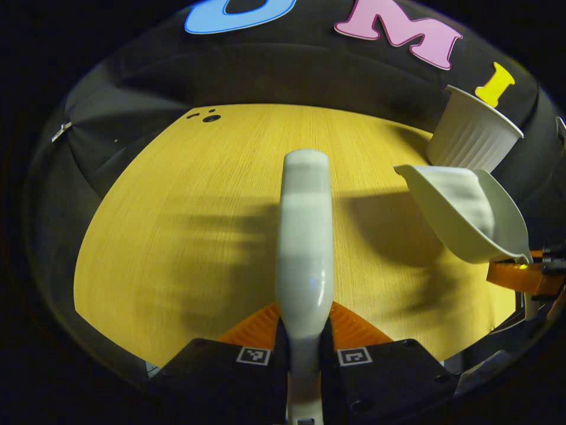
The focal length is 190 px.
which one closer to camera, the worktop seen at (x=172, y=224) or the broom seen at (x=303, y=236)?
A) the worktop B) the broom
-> B
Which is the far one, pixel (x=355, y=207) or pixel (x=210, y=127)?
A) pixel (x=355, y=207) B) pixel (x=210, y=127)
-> B
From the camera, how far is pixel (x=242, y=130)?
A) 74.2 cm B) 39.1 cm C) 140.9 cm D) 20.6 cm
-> B
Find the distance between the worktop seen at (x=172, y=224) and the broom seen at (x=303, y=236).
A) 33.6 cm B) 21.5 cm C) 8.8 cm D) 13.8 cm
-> B
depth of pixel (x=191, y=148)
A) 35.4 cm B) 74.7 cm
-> A
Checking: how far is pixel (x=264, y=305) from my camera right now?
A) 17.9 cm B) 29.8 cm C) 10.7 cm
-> A
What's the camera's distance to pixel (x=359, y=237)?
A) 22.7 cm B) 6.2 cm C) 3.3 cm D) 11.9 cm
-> A
